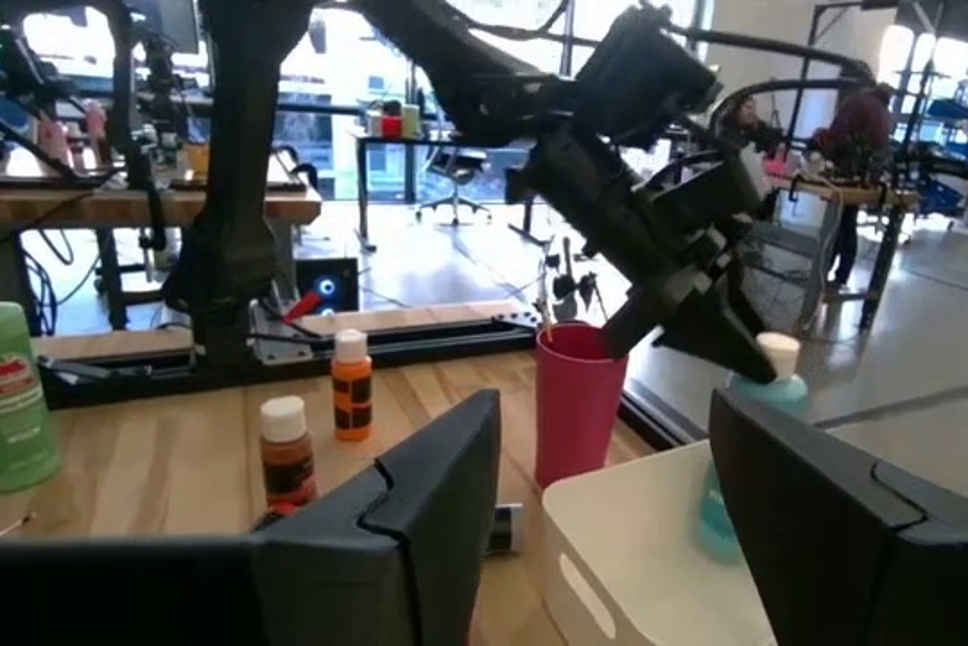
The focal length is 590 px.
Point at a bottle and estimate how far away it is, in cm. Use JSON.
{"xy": [25, 456], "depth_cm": 42.7}
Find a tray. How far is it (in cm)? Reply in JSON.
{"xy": [640, 591], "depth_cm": 39.6}
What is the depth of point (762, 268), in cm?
356.2
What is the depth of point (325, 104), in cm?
409.6
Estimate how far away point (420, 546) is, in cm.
6.1
